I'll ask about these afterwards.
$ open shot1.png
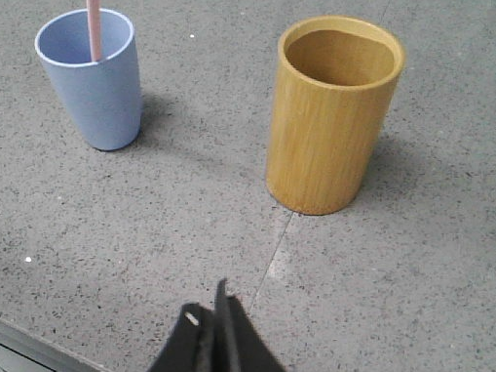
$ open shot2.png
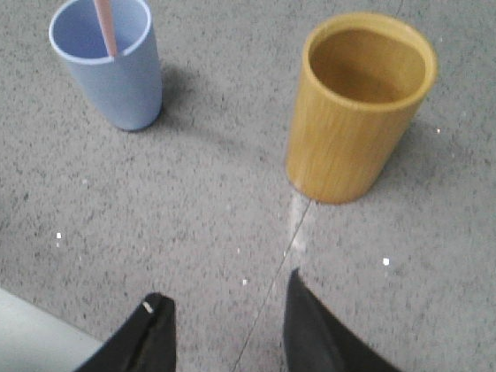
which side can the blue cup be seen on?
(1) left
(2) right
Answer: (1) left
